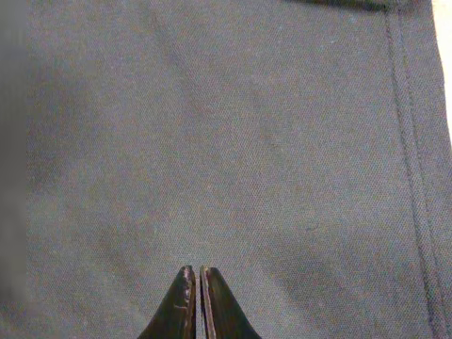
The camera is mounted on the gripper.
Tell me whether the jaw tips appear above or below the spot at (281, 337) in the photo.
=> above
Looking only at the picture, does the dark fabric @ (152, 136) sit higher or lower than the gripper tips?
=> higher
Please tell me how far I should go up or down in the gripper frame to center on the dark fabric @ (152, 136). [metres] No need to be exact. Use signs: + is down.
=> -0.02
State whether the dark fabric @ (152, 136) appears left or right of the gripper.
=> left
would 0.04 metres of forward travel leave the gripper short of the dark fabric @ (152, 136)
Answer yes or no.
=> yes
